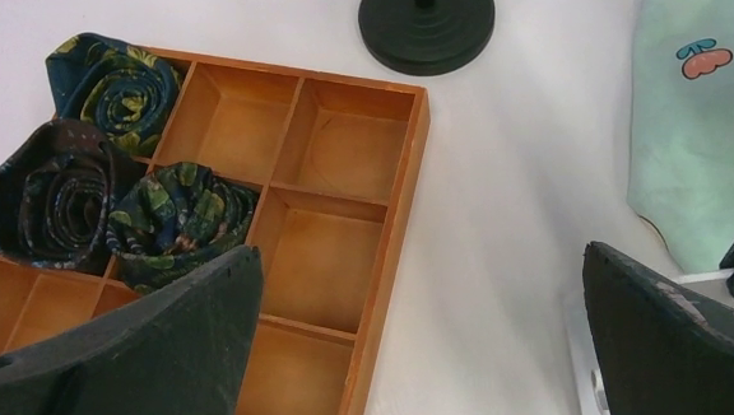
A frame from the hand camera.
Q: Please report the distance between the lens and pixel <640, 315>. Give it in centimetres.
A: ~10.4 cm
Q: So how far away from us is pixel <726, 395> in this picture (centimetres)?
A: ~7.3 cm
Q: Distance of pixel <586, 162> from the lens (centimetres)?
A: ~38.5 cm
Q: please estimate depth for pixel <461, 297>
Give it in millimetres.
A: ~369 mm
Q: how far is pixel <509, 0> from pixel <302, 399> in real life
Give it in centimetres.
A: ~34.6 cm
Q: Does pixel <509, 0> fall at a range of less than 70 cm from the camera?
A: yep
